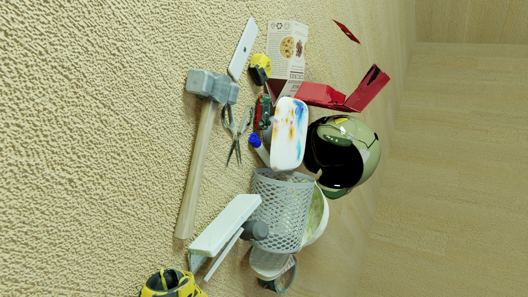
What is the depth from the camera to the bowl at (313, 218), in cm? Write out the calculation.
Edges: (316, 183), (294, 253)
Actual size across the line of sight ≈ 20.6 cm
Size in pixels = sqrt((316 - 294)^2 + (253 - 183)^2) = 73 px
Focal length ≈ 380 px
Distance from the camera = focal length * actual size / size in pixels = 380 * 20.6 / 73 = 107.2 cm
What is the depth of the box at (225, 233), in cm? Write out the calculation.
Edges: (248, 193), (192, 273)
Actual size across the line of sight ≈ 21.3 cm
Size in pixels = sqrt((248 - 192)^2 + (273 - 193)^2) = 98 px
Distance from the camera = focal length * actual size / size in pixels = 380 * 21.3 / 98 = 82.6 cm
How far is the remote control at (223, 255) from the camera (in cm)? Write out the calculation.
Edges: (242, 227), (204, 280)
Actual size across the line of sight ≈ 14.5 cm
Size in pixels = sqrt((242 - 204)^2 + (280 - 227)^2) = 65 px
Distance from the camera = focal length * actual size / size in pixels = 380 * 14.5 / 65 = 84.8 cm
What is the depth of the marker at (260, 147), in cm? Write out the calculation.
Edges: (250, 135), (270, 166)
Actual size across the line of sight ≈ 9.6 cm
Size in pixels = sqrt((270 - 250)^2 + (166 - 135)^2) = 37 px
Distance from the camera = focal length * actual size / size in pixels = 380 * 9.6 / 37 = 98.6 cm
